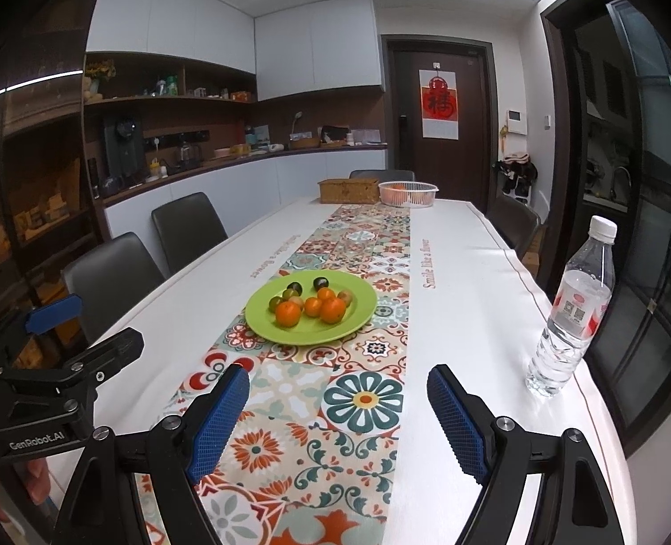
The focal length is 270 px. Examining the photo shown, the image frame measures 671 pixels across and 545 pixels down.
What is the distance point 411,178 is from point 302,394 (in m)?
1.330

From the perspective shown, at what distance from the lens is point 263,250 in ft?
2.436

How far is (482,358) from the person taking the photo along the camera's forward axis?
0.326m

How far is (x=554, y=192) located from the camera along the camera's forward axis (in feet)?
4.605

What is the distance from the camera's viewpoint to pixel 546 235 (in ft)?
5.317

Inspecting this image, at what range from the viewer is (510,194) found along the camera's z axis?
1836 mm

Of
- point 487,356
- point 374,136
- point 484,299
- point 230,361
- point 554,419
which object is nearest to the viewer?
point 554,419

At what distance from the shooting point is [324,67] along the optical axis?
168.0 centimetres

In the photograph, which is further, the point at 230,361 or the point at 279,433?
the point at 230,361

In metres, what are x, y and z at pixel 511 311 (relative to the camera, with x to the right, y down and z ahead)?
(0.315, 0.065, 0.412)

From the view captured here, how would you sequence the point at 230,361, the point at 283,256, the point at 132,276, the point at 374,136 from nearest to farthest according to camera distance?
the point at 230,361, the point at 283,256, the point at 132,276, the point at 374,136

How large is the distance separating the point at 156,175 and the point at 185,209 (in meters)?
0.485

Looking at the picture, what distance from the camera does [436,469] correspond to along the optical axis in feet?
0.653

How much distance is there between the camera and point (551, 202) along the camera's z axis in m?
1.454

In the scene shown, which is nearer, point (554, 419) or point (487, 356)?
point (554, 419)

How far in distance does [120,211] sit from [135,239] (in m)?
0.175

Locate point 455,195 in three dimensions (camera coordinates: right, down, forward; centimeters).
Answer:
(112.9, -74.5, 233.7)

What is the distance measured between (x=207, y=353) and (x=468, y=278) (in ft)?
1.685

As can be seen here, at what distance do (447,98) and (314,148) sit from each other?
4.275ft

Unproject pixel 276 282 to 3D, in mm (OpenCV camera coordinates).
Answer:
(-114, 19, 523)

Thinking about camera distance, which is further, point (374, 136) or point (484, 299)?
point (374, 136)

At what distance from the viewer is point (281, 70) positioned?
5.742 feet

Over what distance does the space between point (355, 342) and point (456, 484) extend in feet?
0.786
